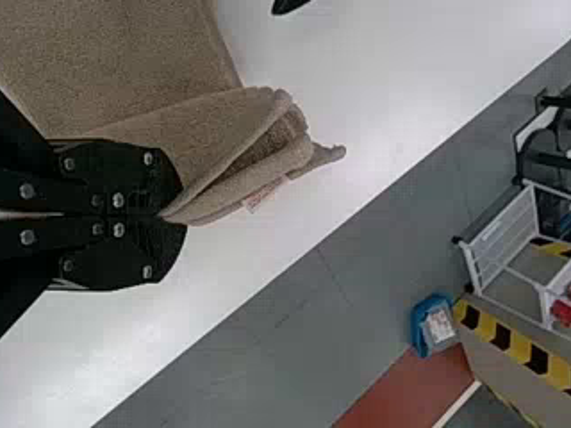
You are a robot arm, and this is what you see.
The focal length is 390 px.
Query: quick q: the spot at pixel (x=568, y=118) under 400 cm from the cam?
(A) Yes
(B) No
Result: A
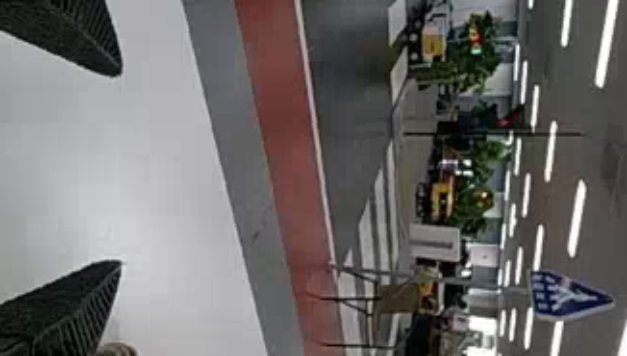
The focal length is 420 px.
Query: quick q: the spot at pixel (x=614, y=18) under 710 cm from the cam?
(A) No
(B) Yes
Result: B
